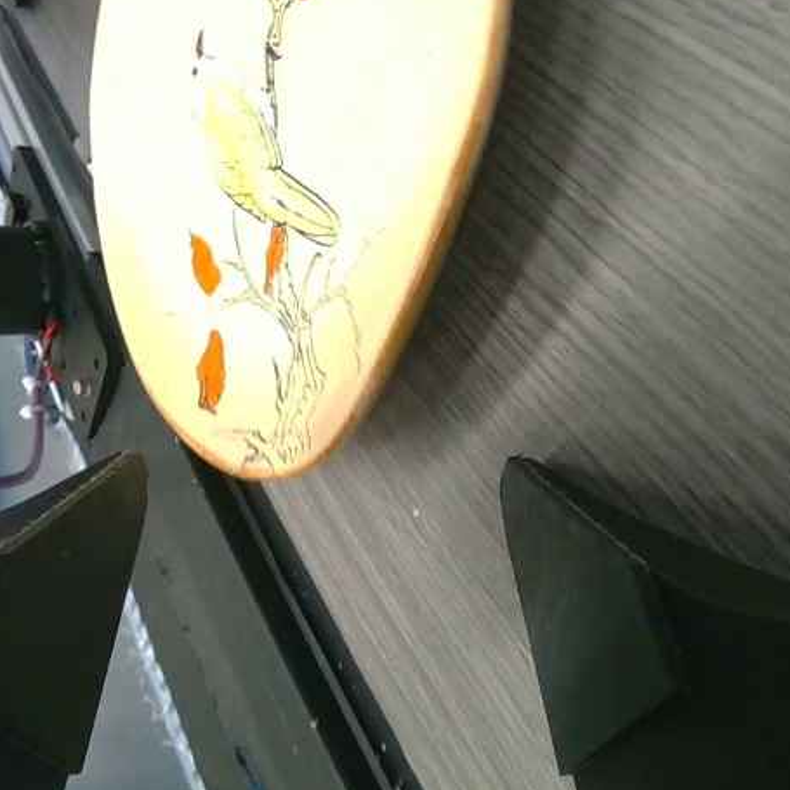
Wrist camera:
Q: Along the line the hand is pointing, how far ahead of the fingertips does the tan plate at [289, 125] lie?
A) 0.604 meters B) 0.095 meters C) 0.176 meters D) 0.326 meters
A: B)
Q: Which side of the fingers is the tan plate on, and how far over?
A: 0.010 meters to the left
